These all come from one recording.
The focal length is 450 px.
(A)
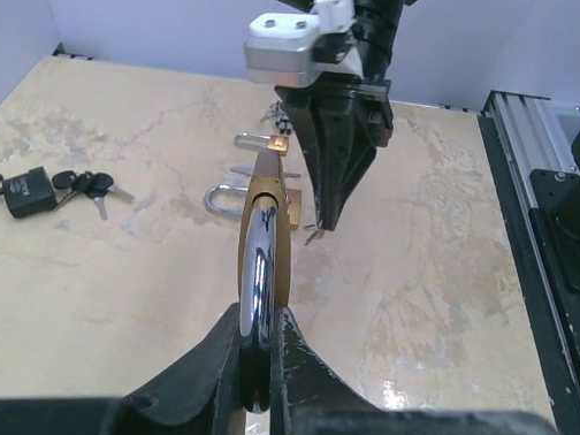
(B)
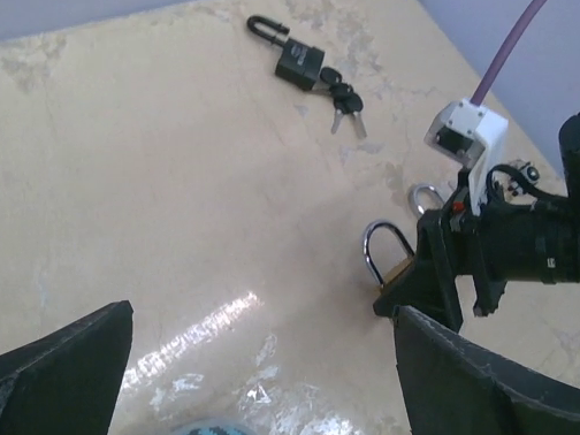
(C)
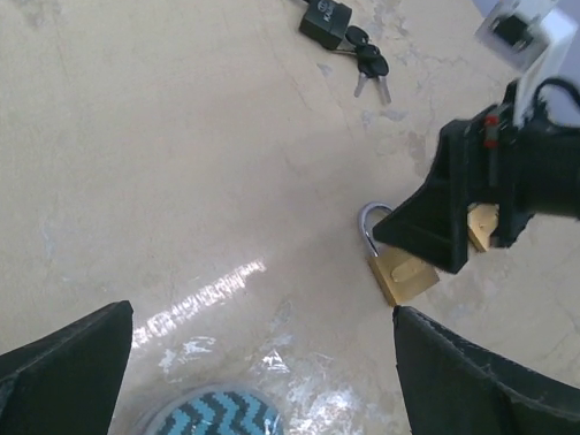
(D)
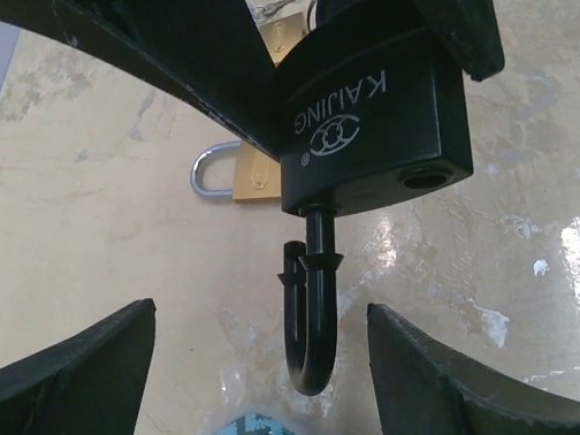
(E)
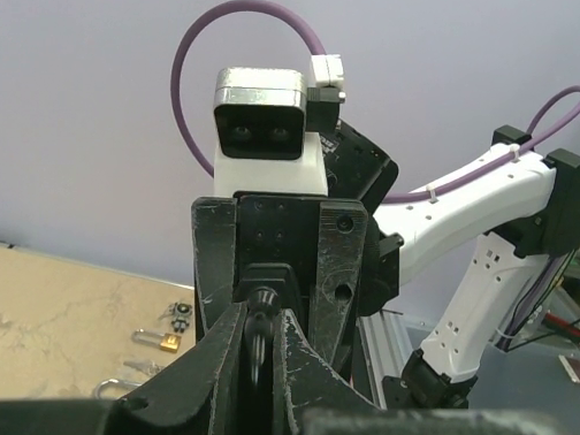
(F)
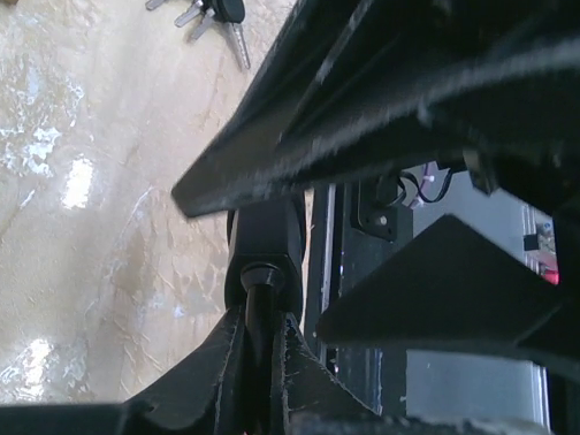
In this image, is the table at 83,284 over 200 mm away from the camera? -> yes
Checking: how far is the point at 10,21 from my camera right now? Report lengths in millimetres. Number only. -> 250
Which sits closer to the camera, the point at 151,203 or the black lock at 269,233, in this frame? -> black lock at 269,233
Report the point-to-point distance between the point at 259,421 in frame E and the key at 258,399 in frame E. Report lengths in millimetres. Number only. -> 5
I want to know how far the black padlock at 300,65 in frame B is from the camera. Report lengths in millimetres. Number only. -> 522
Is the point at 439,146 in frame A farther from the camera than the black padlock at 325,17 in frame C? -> yes
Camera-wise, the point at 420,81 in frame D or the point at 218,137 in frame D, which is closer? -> point at 420,81 in frame D
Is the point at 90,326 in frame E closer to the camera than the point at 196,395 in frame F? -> no
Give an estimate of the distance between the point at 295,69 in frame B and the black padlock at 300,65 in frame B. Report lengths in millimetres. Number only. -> 10
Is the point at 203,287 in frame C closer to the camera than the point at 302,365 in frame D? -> no
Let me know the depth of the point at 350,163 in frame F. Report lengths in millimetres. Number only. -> 94
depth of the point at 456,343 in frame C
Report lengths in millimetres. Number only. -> 105
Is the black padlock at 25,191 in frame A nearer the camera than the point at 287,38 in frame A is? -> no
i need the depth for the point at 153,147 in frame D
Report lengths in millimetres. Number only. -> 456
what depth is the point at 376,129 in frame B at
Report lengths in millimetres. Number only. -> 564
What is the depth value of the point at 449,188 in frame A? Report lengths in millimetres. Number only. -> 599
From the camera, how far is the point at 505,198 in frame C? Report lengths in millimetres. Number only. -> 287
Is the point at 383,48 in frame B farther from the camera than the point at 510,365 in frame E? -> no
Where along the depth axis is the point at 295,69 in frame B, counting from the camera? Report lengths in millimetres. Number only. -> 518
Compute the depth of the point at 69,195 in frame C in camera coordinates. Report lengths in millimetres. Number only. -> 340
